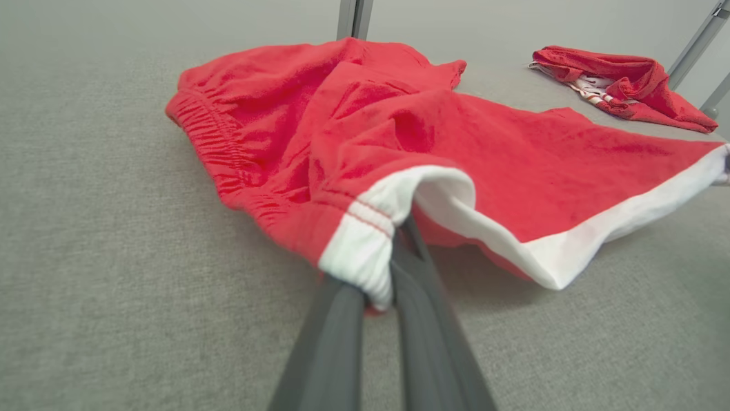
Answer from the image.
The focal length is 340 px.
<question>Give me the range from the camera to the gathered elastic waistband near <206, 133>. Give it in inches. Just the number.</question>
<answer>6.8</answer>
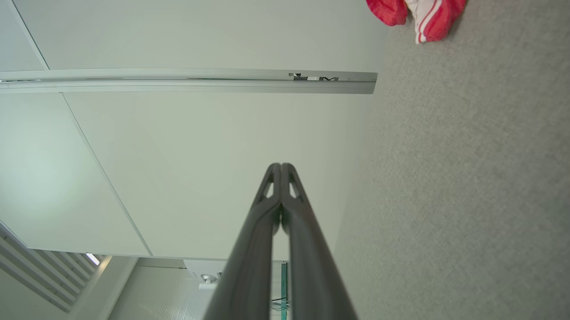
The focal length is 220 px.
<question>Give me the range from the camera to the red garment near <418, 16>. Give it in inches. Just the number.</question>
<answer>8.2</answer>
